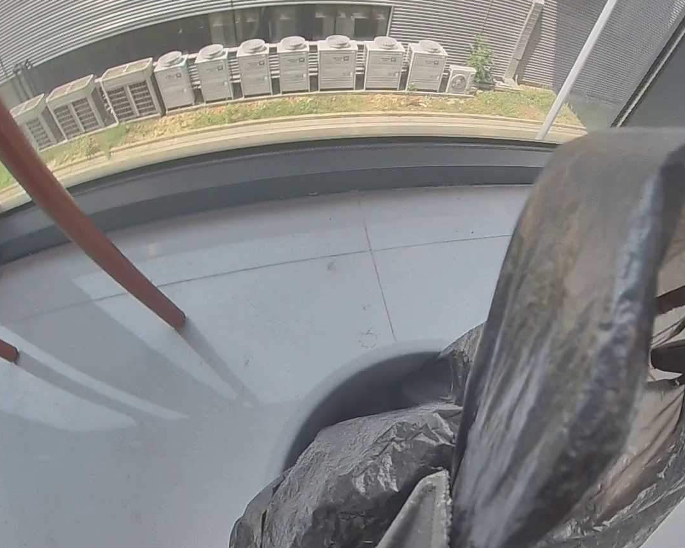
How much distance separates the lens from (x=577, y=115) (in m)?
0.60

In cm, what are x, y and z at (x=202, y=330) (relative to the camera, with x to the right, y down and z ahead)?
(-21.1, 8.0, 49.7)

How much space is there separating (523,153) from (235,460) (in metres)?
0.78

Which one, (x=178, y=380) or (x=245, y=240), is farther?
(x=245, y=240)

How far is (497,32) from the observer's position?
1.526 ft

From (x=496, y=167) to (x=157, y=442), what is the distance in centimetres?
74.5

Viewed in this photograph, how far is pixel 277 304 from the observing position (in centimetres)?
51.7

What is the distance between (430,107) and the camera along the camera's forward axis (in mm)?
588

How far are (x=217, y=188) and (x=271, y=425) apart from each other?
1.285 feet

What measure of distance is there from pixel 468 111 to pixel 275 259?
1.505 feet

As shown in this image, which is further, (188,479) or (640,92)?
(640,92)

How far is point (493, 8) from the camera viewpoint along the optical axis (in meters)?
0.43

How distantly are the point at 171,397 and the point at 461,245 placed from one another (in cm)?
52.1

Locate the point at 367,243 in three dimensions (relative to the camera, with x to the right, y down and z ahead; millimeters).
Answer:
(41, -52, 575)

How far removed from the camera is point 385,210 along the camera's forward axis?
24.24 inches

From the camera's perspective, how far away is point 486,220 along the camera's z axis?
606mm

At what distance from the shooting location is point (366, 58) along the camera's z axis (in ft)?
1.66

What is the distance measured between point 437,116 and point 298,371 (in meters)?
0.52

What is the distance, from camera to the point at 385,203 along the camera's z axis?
0.63 m

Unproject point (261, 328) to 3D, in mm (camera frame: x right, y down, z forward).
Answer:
(-120, 77, 497)

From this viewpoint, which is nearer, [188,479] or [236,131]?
[188,479]
